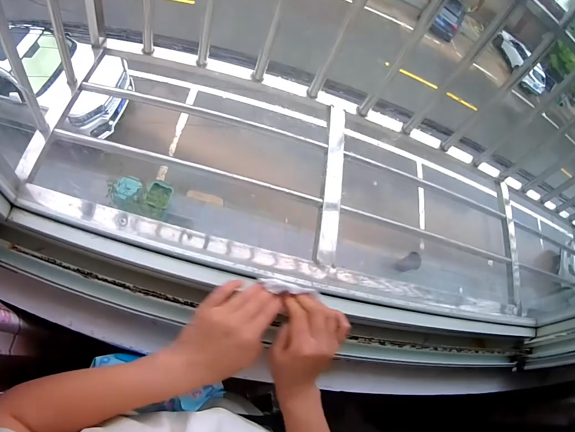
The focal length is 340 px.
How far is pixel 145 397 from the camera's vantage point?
0.997ft

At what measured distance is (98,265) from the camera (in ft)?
1.294

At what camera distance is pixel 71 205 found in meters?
0.457

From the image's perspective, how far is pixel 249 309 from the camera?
1.169ft

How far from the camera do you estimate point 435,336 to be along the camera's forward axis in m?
0.528

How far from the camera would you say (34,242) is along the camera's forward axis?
391mm

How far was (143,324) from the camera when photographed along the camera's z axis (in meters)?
0.444

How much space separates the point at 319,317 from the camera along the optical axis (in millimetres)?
381

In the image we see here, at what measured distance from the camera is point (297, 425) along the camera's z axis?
36.7cm
